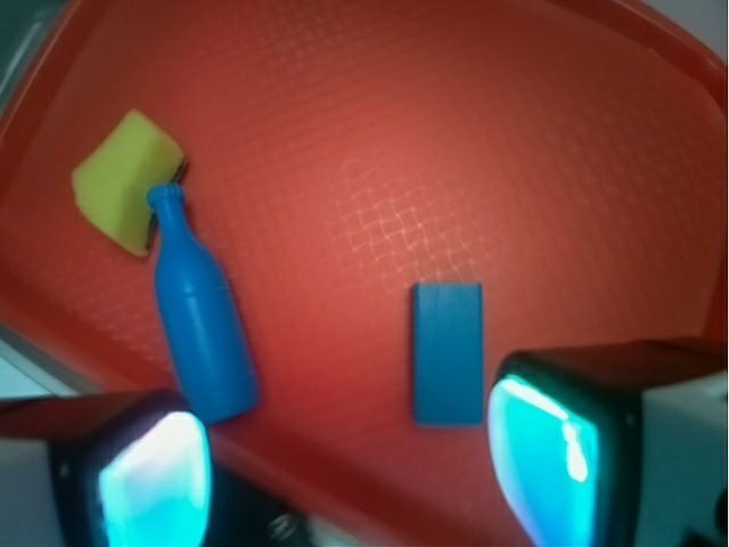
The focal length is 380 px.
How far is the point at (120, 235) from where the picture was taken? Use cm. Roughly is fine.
Depth: 18 cm.
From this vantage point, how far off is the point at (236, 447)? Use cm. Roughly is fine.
It's about 17 cm away.
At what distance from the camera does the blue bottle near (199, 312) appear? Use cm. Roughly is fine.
I'd estimate 16 cm.
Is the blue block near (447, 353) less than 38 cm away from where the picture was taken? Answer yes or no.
Yes
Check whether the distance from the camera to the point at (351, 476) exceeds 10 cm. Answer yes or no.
Yes
